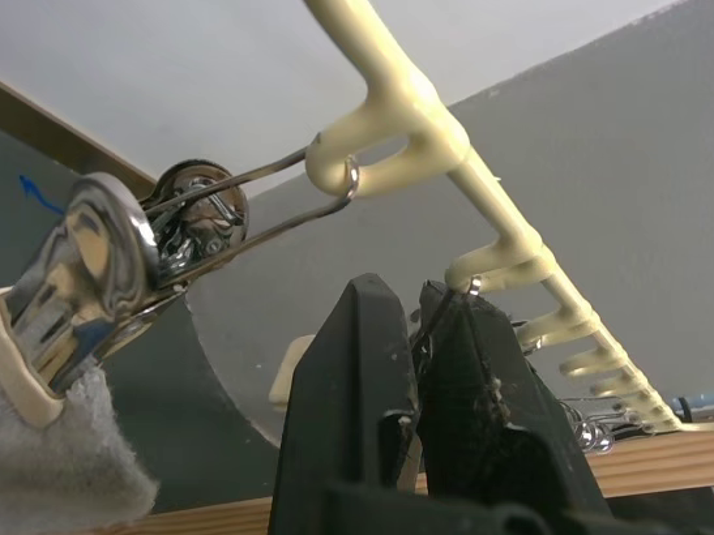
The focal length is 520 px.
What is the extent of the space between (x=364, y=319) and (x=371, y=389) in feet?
0.045

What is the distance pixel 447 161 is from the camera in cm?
7.8

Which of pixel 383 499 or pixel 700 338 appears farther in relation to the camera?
pixel 700 338

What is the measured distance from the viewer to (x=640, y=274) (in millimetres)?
628

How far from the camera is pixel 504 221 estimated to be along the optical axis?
9.1cm

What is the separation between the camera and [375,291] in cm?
8.4

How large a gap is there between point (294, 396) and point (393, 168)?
1.49 inches

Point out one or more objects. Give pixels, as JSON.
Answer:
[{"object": "light grey sock", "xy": [26, 465]}]

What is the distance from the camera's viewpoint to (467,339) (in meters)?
0.077

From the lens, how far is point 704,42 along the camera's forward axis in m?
0.612

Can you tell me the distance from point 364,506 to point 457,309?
1.68 inches

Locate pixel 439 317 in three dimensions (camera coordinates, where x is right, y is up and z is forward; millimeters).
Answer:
(14, -8, 85)

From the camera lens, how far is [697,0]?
2.034 ft

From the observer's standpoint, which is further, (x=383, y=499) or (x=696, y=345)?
(x=696, y=345)

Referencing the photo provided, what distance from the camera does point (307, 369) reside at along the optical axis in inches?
2.84

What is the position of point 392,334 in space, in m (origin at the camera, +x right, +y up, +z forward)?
(0.005, -0.010, 0.075)

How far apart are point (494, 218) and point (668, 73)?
69.6cm
